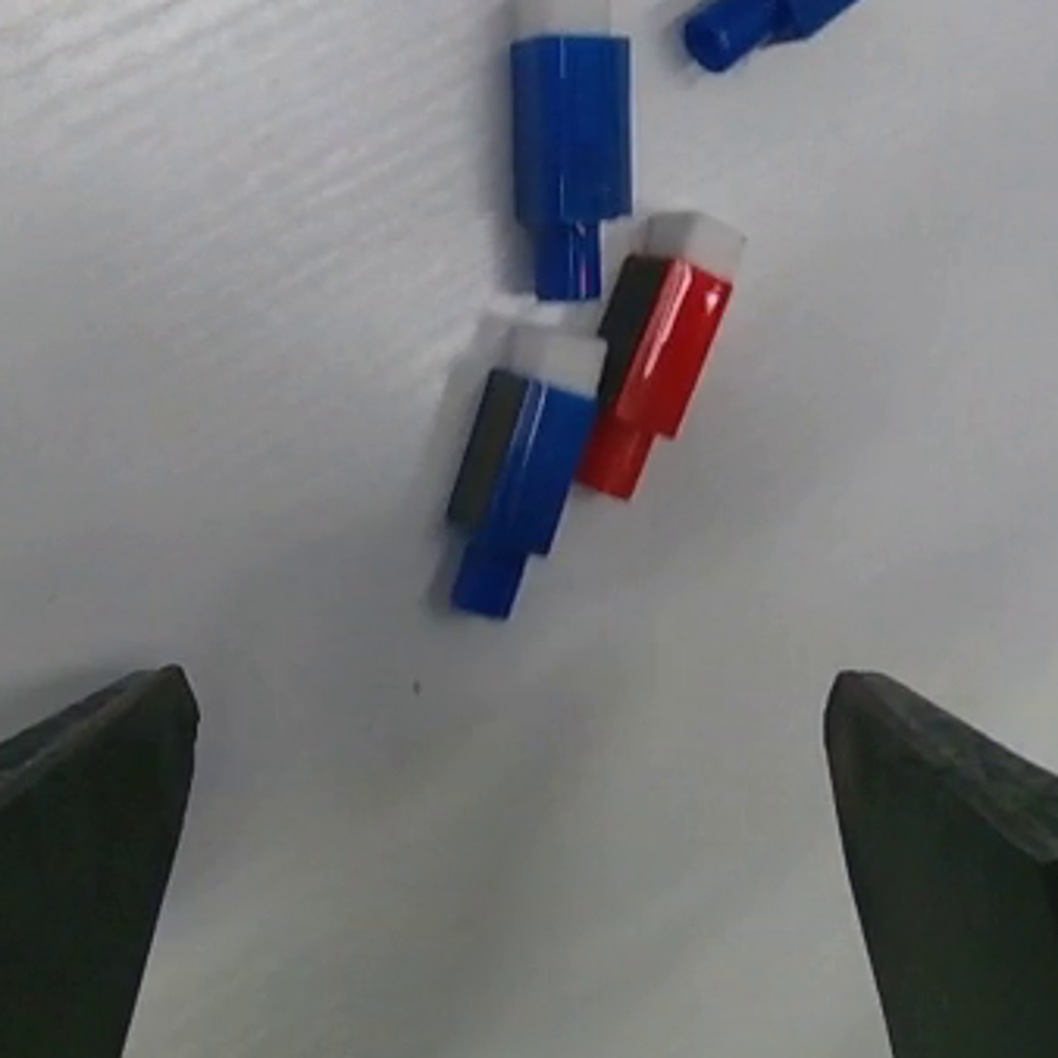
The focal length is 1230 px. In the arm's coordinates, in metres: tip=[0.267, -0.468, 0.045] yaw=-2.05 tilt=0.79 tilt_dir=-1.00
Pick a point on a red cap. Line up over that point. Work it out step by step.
Red cap: at (615, 461)
Spot straight below the gripper: (426, 633)
Gap right in the image ≈ 0.025 m
Gap up in the image ≈ 0.023 m
Image right, in the arm's axes = (cos(yaw), sin(yaw)) = (cos(-2.05), sin(-2.05)) = (-0.461, -0.887)
Image up, in the arm's axes = (-sin(yaw), cos(yaw)) = (0.887, -0.461)
Move = gap right * image right + gap up * image up = 0.025 * (-0.461, -0.887) + 0.023 * (0.887, -0.461) = (0.009, -0.033) m
New position = tip + move = (0.267, -0.468) + (0.009, -0.033) = (0.276, -0.501) m
Distance to move = sqrt(0.009^2 + (-0.033)^2) = 0.034 m
Already lined up (within 0.02 m)? 0.034 >= 0.02, so no
